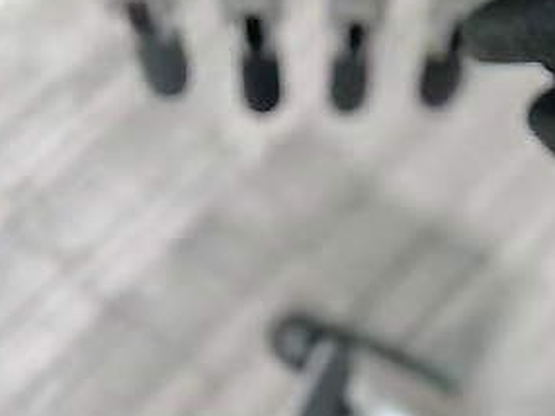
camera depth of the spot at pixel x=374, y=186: 0.586 metres
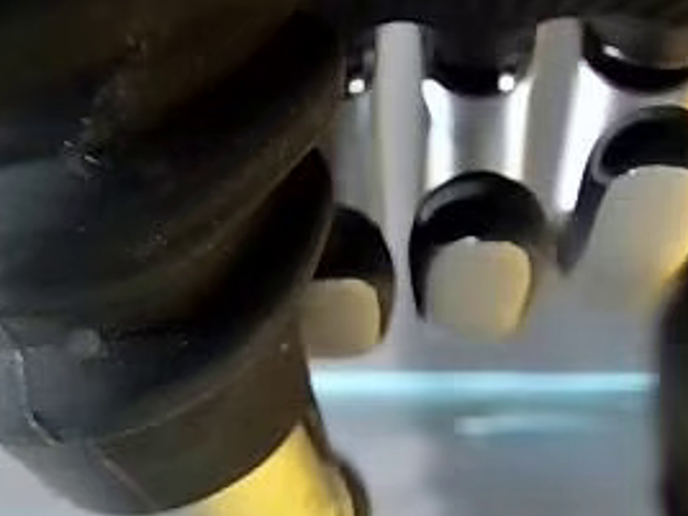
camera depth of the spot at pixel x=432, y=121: 0.132 metres
